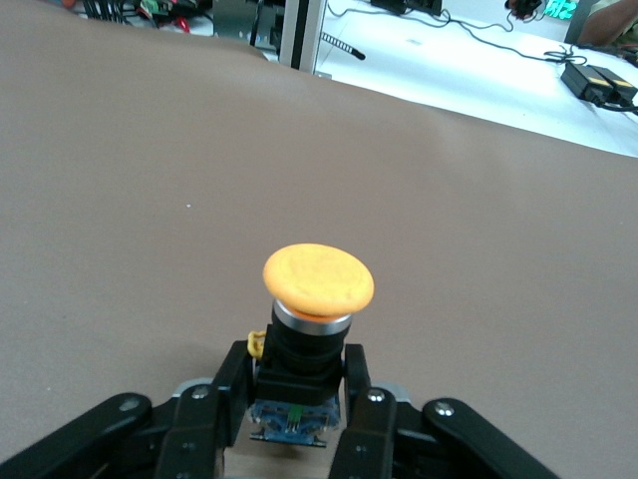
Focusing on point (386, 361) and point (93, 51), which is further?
point (93, 51)

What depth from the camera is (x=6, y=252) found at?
0.706 feet

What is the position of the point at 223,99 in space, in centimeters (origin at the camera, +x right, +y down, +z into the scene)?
(-10.1, -14.9, 39.7)

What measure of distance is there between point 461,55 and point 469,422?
0.80 meters

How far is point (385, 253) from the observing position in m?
0.27

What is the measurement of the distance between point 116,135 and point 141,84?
0.333 feet

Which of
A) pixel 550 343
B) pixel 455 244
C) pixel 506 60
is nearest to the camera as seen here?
pixel 550 343

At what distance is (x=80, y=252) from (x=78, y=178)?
0.07 metres

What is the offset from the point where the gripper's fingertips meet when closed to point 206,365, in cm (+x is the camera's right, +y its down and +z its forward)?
(-4.7, -0.2, 2.6)

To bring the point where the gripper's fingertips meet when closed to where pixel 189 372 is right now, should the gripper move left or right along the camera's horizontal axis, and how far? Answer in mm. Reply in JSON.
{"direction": "left", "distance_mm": 54}

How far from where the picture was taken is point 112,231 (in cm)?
24.2

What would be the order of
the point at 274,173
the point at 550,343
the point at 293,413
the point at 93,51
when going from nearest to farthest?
the point at 293,413 < the point at 550,343 < the point at 274,173 < the point at 93,51

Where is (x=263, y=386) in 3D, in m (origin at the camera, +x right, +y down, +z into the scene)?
(-0.020, 0.049, 0.133)

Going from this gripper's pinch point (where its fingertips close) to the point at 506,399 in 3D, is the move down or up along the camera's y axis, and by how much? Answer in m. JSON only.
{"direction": "down", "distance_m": 0.022}

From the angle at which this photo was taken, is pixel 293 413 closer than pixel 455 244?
Yes

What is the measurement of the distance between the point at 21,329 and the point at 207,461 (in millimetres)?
156

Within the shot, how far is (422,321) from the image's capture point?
0.24 metres

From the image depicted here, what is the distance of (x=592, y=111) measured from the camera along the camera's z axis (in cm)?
65.3

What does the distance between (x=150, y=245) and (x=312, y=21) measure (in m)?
0.34

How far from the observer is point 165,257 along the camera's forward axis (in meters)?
0.23

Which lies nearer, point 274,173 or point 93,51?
point 274,173

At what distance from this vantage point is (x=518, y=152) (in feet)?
1.43

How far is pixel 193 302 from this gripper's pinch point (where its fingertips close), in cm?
8.5

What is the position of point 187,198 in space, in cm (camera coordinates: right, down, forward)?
(-9.6, -3.3, 27.7)

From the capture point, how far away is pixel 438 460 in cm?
10.5

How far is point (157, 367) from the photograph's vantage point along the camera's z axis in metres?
0.18

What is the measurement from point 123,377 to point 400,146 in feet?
1.05
